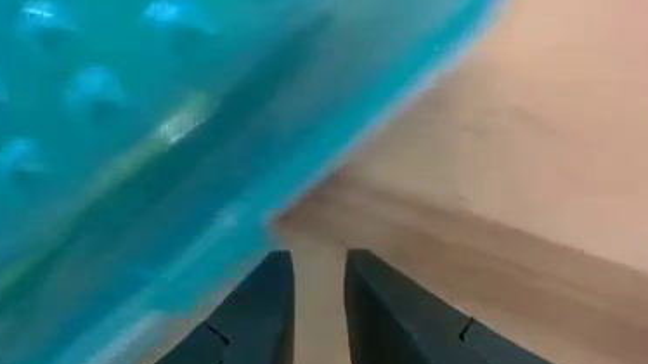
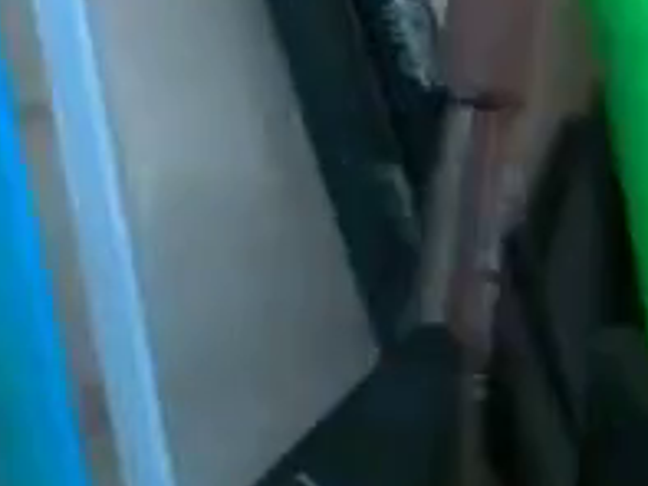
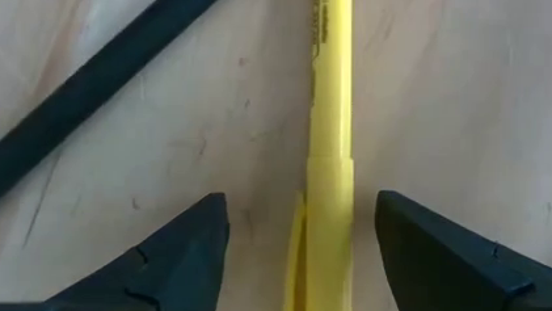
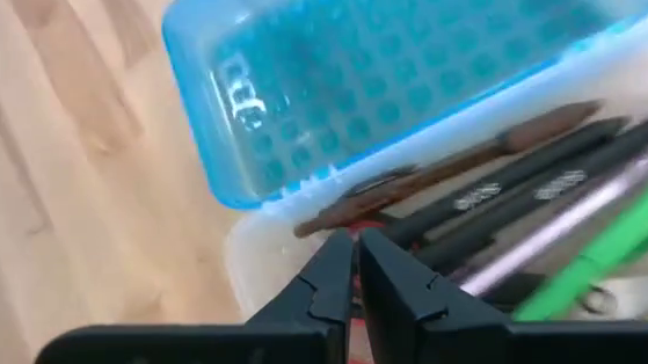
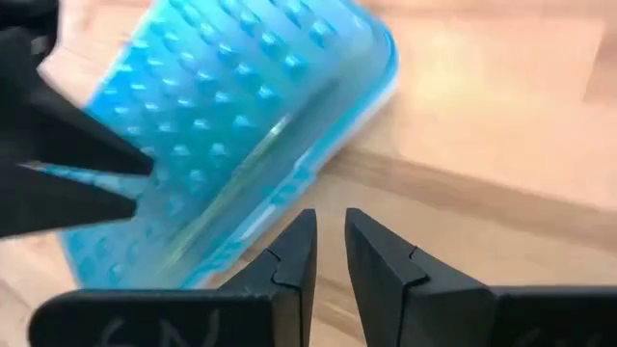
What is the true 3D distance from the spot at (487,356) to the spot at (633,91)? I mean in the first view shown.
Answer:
3.5 inches
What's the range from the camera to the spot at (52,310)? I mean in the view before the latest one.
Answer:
8.9 inches
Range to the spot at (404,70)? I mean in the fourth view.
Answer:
7.7 inches
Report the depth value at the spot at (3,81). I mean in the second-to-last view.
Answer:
11.3 inches
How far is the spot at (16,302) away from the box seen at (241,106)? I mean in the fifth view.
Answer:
13.7 inches
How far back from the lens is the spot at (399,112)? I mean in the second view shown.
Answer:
5.1 inches
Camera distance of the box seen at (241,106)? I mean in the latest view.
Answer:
5.5 inches
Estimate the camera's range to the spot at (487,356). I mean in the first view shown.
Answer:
2.7 inches
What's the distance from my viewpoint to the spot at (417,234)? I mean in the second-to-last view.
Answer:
6.5 inches
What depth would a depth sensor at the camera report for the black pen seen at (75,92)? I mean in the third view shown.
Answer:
3.6 inches
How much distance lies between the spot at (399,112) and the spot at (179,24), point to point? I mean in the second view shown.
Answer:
1.4 inches
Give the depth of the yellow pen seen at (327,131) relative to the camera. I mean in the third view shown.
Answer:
3.7 inches
